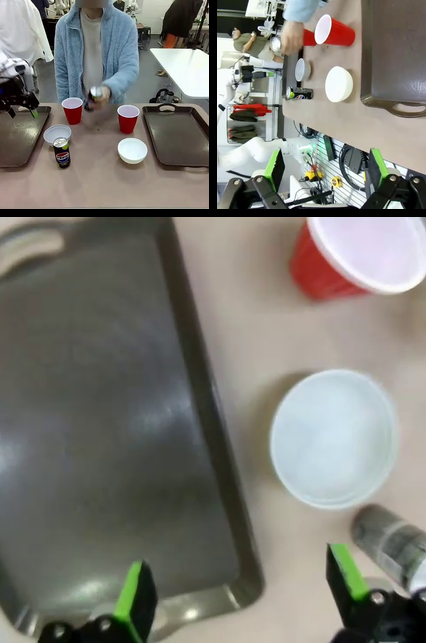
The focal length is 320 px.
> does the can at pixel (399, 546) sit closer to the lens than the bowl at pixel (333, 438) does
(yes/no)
Yes.
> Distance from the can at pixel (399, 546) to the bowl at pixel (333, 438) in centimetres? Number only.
11.8
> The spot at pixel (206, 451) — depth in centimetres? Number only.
27.7
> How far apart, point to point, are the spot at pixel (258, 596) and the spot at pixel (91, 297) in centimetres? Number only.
31.1
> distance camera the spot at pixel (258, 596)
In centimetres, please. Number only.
27.3
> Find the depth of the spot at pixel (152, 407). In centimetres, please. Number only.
26.9
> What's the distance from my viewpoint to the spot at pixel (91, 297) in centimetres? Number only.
25.4
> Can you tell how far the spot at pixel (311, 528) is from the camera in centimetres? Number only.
30.0
